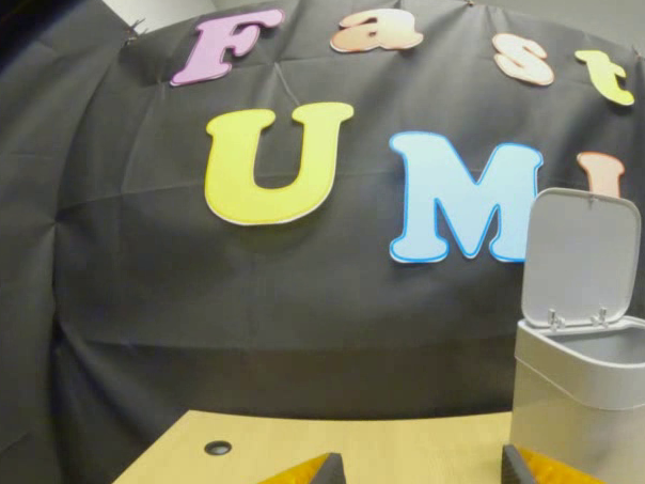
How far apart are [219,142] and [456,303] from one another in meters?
0.678

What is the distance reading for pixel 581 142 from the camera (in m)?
0.651

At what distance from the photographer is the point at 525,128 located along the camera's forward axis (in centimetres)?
67.1

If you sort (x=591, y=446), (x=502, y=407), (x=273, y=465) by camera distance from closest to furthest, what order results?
(x=591, y=446)
(x=273, y=465)
(x=502, y=407)

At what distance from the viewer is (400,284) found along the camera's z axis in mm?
680

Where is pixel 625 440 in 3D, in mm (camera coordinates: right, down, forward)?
(281, 207, 173)

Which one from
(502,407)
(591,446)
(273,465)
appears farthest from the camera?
(502,407)

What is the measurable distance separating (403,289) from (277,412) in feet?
1.416

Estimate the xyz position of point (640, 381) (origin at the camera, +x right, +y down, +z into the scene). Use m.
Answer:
(0.267, 0.125, 0.172)

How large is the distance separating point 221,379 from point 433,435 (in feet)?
1.602

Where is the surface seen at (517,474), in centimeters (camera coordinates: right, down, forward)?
(6.5, 9.3, 7.9)

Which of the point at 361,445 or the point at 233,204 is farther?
the point at 233,204

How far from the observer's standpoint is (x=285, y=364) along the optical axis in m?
0.692

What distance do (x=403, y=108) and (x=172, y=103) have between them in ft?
1.958

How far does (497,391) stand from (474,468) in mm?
283

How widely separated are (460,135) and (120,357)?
3.351ft

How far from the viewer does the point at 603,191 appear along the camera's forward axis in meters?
0.626

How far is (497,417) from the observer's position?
22.34 inches

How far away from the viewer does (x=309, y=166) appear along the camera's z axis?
0.726 m

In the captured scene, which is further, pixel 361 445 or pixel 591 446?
pixel 361 445

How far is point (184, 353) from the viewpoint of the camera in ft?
2.369

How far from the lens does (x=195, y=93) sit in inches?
31.07
